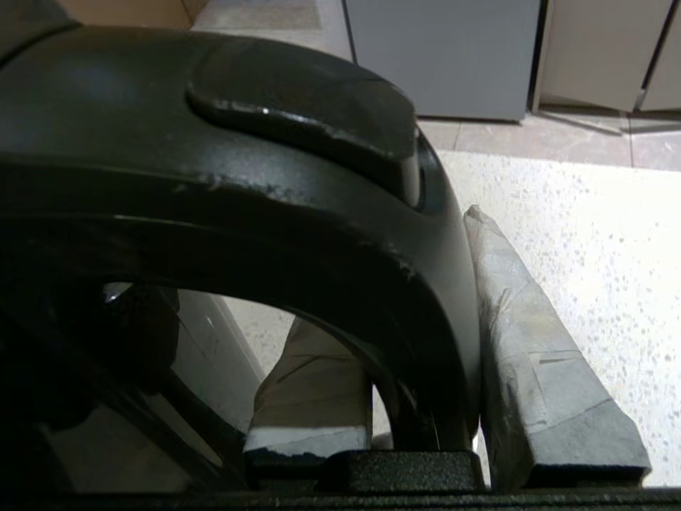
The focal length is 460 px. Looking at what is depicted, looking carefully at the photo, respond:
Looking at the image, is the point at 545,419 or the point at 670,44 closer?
the point at 545,419

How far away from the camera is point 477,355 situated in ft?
0.264

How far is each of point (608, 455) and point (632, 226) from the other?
33.1 centimetres

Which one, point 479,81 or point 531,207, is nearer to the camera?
point 531,207

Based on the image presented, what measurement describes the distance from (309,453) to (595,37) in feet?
5.282

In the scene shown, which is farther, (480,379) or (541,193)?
(541,193)

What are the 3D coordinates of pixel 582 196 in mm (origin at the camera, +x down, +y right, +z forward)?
(-48, 199, 359)

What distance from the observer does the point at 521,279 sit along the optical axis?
92 millimetres

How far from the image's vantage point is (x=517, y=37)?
135.3 cm

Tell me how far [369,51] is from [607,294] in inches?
57.53

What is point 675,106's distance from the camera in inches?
54.74

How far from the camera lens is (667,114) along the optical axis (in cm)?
145.2

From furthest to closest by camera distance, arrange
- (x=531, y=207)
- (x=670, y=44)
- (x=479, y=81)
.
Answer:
(x=479, y=81)
(x=670, y=44)
(x=531, y=207)

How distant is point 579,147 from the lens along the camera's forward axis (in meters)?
1.470

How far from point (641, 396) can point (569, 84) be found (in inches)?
58.88

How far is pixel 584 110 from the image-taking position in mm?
1552

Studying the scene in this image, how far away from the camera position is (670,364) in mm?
269

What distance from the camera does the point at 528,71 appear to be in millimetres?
1434

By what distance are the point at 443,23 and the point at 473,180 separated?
1.198 meters

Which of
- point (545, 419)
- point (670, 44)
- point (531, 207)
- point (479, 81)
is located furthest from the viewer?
point (479, 81)

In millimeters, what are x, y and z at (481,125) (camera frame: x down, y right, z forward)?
(-478, 518, 1633)

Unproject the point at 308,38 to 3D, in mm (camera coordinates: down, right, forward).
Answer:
(-1055, -151, 2235)

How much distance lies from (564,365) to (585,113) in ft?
5.791
